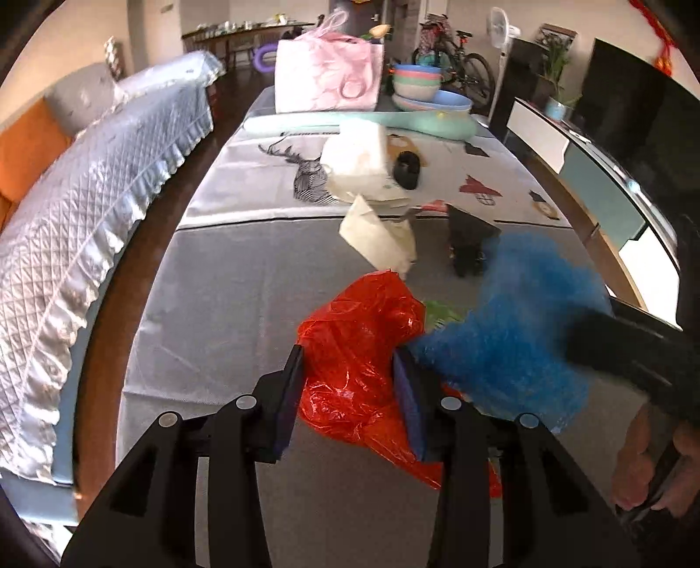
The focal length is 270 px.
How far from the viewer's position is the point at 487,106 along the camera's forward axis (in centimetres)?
179.5

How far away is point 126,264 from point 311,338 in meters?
0.97

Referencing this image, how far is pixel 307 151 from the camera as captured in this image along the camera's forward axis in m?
0.38

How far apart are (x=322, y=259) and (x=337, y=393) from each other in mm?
162

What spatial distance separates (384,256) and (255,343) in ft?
0.43

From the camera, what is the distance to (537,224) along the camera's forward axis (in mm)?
322

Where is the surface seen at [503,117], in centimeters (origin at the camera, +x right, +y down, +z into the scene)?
(110.9, -121.3, 143.5)

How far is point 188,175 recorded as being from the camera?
103.9cm

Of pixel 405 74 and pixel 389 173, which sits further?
pixel 405 74

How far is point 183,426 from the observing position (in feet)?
0.21

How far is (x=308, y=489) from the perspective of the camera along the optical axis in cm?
14.1

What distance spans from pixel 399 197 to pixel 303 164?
0.15 meters

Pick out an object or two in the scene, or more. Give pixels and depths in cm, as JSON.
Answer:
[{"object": "white tissue pack", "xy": [357, 152], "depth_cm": 31.8}, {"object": "small black roll", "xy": [407, 167], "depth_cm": 33.2}, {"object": "grey table cloth", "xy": [227, 297], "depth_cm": 22.4}, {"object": "crumpled cream paper bag", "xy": [379, 236], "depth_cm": 23.5}]

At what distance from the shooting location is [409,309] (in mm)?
132

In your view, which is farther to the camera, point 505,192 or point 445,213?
point 505,192

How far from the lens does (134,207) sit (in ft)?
2.34

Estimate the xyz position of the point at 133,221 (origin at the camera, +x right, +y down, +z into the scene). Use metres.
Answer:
(-0.786, -0.230, 0.721)

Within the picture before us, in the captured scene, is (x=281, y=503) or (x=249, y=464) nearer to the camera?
(x=249, y=464)
